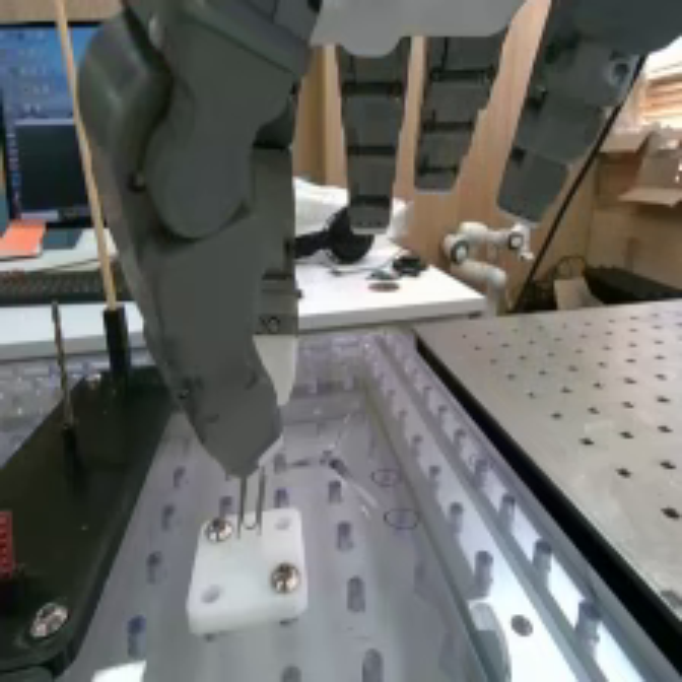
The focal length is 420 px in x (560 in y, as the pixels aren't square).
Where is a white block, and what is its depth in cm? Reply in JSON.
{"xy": [245, 570], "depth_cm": 14.5}
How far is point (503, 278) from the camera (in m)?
2.58
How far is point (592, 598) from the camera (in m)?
0.14
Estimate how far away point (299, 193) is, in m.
1.03
